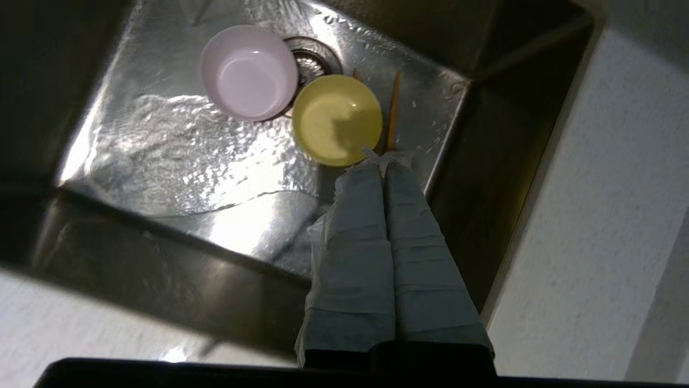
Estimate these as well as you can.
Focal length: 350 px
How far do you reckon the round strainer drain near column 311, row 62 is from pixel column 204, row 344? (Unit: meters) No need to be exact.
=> 0.39 meters
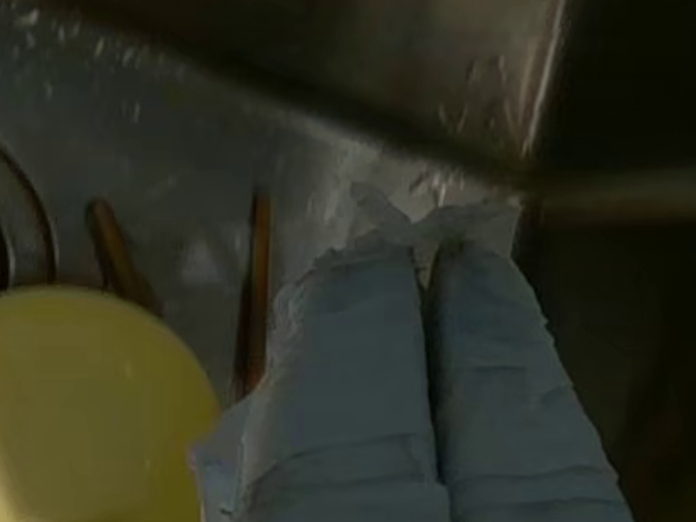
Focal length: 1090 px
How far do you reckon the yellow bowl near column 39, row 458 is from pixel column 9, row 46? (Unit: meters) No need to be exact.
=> 0.15 meters
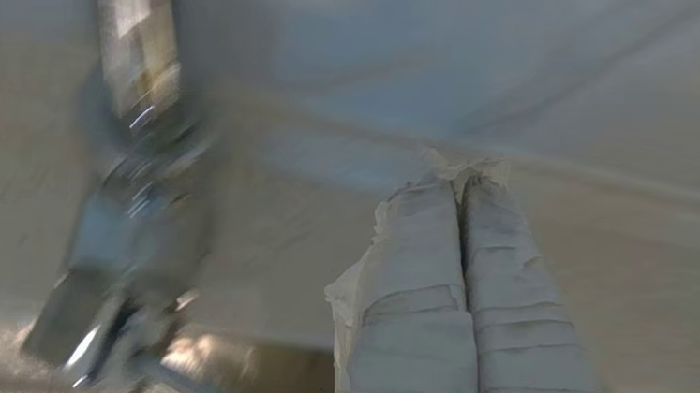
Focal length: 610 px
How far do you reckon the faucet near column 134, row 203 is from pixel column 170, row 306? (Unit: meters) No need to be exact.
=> 0.04 meters
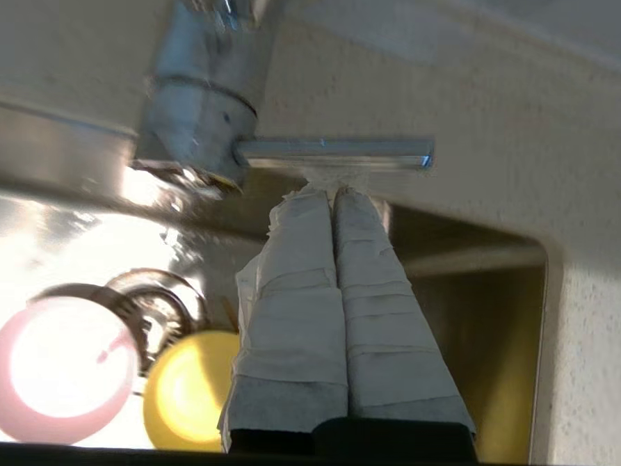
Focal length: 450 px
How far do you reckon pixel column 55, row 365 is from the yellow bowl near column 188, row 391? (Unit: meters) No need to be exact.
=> 0.12 meters
